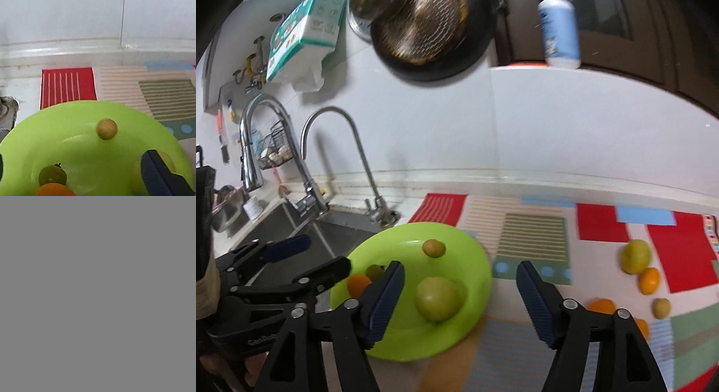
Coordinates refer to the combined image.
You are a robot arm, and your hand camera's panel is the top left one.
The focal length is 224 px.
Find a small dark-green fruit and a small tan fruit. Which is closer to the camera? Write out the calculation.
Small dark-green fruit: at (53, 175), depth ≈ 21.1 cm
Small tan fruit: at (107, 129), depth ≈ 26.6 cm
Depths: 21.1 < 26.6
Answer: small dark-green fruit
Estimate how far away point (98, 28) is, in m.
0.378
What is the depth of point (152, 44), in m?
0.400
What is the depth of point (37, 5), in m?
0.346
